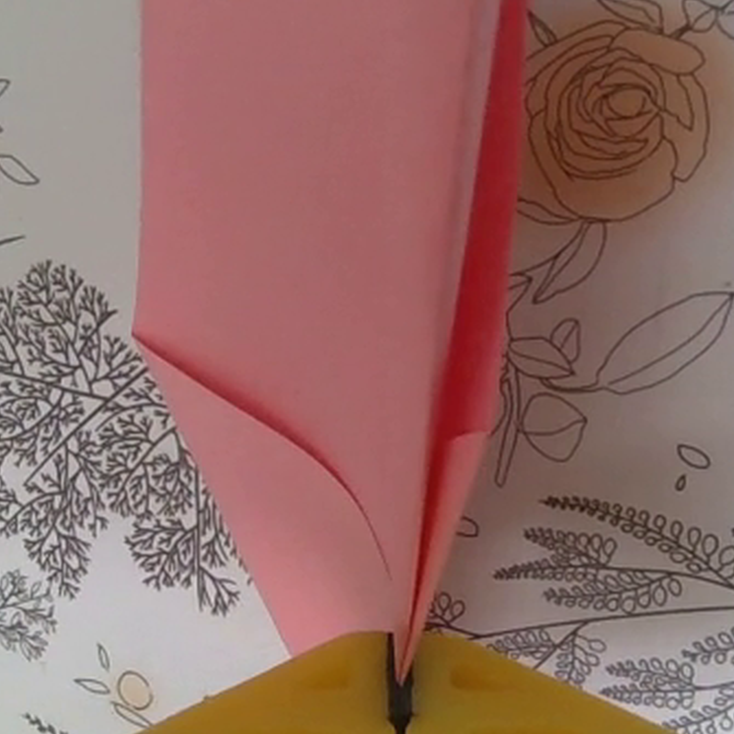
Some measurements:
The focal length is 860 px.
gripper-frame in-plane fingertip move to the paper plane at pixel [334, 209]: left: 0.9cm / up: 3.9cm
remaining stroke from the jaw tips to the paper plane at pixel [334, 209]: 4.6cm
